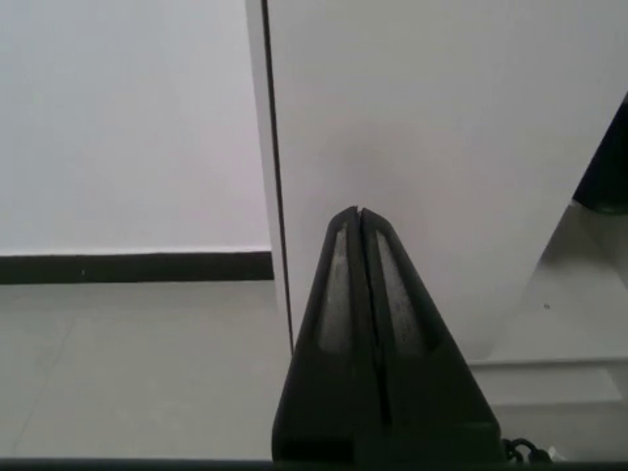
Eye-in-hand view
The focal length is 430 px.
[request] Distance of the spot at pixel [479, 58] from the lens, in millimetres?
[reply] approx. 301 millimetres
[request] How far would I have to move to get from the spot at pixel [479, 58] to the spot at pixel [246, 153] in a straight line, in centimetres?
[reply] approx. 46.4 centimetres
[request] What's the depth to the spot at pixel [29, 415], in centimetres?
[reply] approx. 71.1 centimetres
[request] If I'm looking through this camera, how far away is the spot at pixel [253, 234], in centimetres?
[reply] approx. 82.6 centimetres
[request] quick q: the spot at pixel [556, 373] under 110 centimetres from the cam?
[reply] yes
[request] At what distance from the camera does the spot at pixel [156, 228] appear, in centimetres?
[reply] approx. 81.5 centimetres
